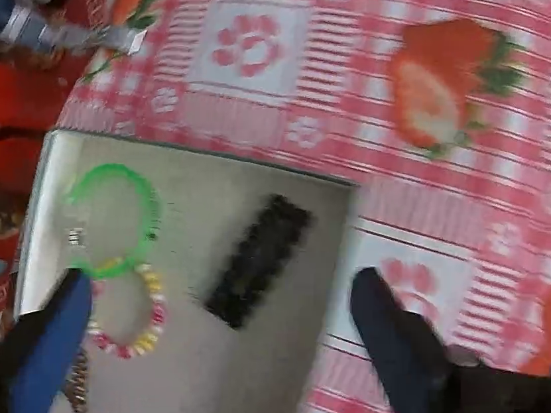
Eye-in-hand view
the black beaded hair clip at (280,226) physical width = 2.7 centimeters
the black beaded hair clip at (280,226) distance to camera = 22.0 centimeters
